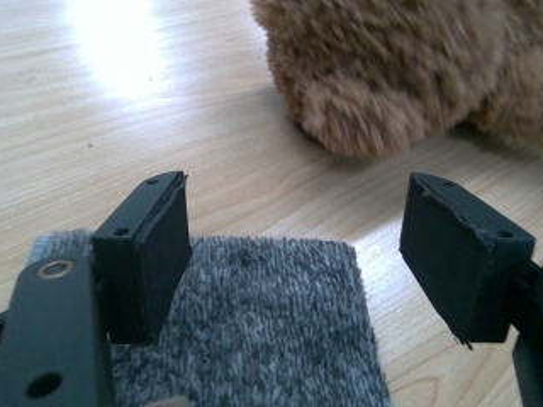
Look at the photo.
sensor-to-grey knitted cloth at pixel (270, 323) distance:
14.5 centimeters
depth at the spot at (447, 233):
8.7 centimeters
the spot at (177, 270) distance from the grey knitted cloth at pixel (270, 323):
6.1 centimeters
range to the spot at (87, 178):
20.9 centimeters
measured depth of the spot at (438, 385):
15.1 centimeters
the spot at (124, 365) depth from viewpoint:
13.1 centimeters
the spot at (53, 168) depth:
21.3 centimeters
